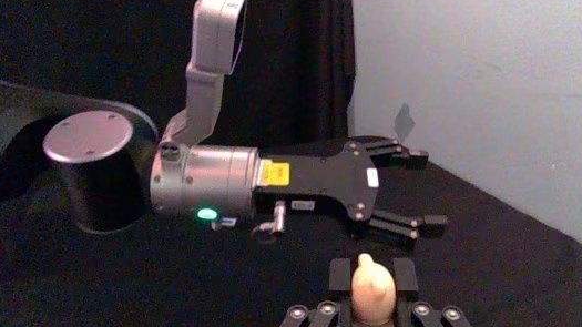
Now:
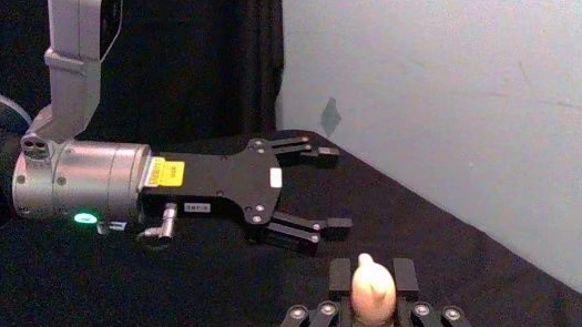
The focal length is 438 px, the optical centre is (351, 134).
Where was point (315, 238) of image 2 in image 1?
[413, 235]
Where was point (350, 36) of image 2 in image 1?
[424, 42]
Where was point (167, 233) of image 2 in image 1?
[279, 227]
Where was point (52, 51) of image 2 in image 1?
[192, 66]
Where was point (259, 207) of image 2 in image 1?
[361, 205]
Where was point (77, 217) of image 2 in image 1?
[200, 213]
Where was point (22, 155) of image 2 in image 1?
[158, 158]
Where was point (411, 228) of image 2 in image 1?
[493, 231]
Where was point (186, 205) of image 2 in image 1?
[293, 202]
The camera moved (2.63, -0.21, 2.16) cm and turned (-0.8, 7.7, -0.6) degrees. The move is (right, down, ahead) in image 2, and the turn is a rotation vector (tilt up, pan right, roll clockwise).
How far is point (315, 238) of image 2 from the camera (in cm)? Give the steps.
Match in image 1: (413, 235)
Lens distortion: small
Corrected for the turn = (413, 235) rotated by (0.8, -7.7, 0.6) degrees = (353, 228)
Parallax in x = 353 - 315 = 38 px
Pixels from centre = 353 - 351 = 2 px
Depth = (focal length × move right - pixels from centre × move ahead) / parallax = (438 × 2.63 - 2 × 2.16) / 38 = (1151.94 - 4.32) / 38 = 1147.62 / 38 = 30.2 cm
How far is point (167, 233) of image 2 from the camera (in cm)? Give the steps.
Match in image 1: (279, 227)
Lens distortion: small
Corrected for the turn = (279, 227) rotated by (0.8, -7.7, 0.6) degrees = (216, 222)
Parallax in x = 216 - 167 = 49 px
Pixels from centre = 216 - 351 = -135 px
Depth = (focal length × move right - pixels from centre × move ahead) / parallax = (438 × 2.63 - (-135) × 2.16) / 49 = (1151.94 - (-291.6)) / 49 = 1443.54 / 49 = 29.5 cm
